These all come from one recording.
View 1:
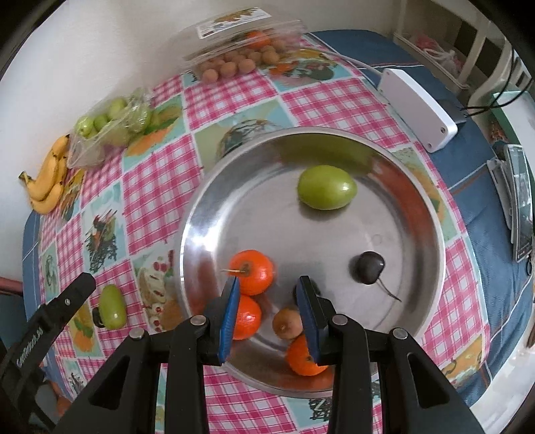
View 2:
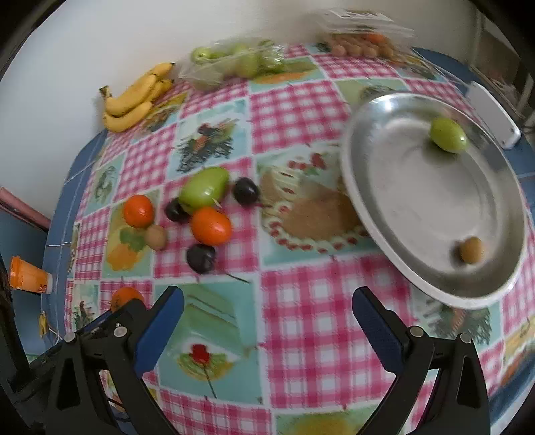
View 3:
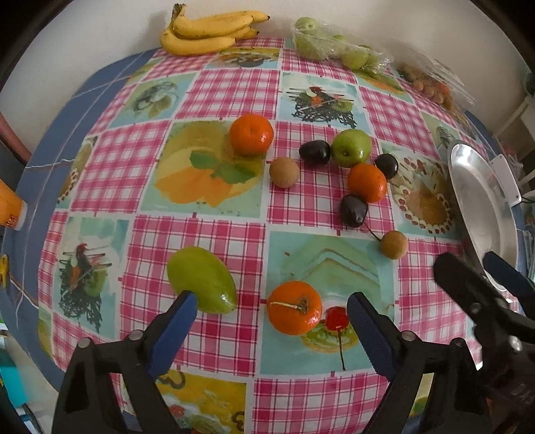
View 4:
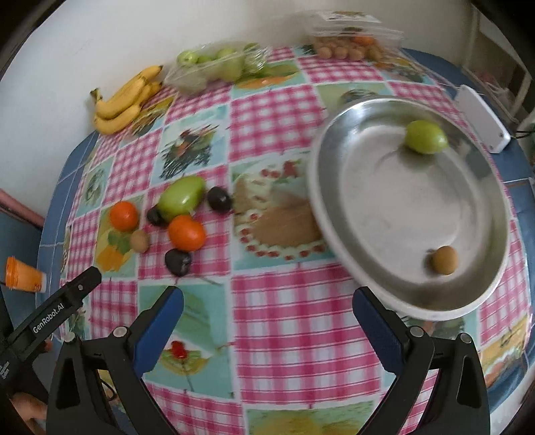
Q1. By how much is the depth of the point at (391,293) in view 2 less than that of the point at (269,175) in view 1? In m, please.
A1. 0.060

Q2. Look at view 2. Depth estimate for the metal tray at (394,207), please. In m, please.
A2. 0.157

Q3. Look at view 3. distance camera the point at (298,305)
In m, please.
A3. 0.121

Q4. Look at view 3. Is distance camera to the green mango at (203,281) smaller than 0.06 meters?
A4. nope

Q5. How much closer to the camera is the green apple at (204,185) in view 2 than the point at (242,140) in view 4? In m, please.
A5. 0.053

